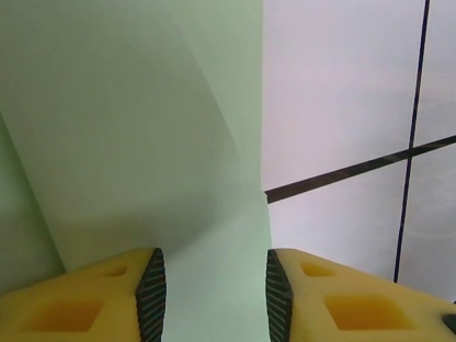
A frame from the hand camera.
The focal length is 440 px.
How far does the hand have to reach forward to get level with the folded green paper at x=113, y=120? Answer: 1.1 centimetres in the pointing direction.
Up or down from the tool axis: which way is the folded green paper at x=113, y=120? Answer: Move up.
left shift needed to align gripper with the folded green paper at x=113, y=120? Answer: yep
